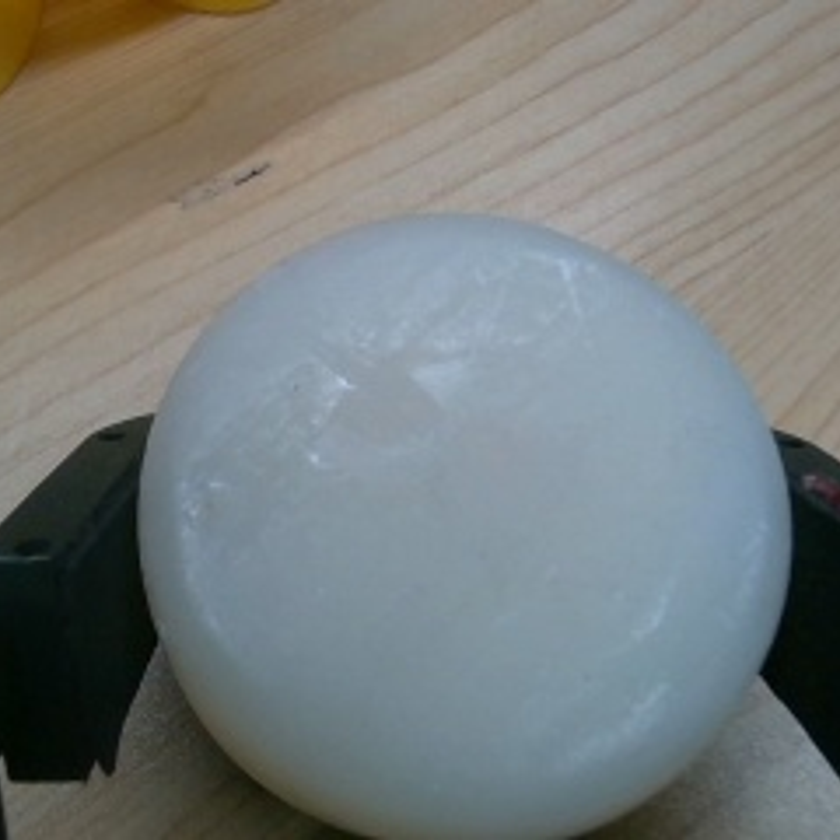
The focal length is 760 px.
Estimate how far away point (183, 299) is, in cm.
12.6
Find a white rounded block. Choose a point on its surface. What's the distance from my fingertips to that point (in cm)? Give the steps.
Where the fingertips would meet: at (429, 470), depth: about 11.4 cm
White rounded block: at (470, 533), depth: about 6.8 cm
Forward = object depth - fingertip depth = 6.8 - 11.4 = -4.6 cm
Right of the fingertips: about 0.0 cm
Down from the fingertips: about 0.3 cm
Total distance = sqrt(forward^2 + right^2 + down^2) = sqrt((-4.6)^2 + 0.0^2 + 0.3^2) = 4.6 cm
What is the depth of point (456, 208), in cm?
13.3
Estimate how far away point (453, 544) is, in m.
0.07
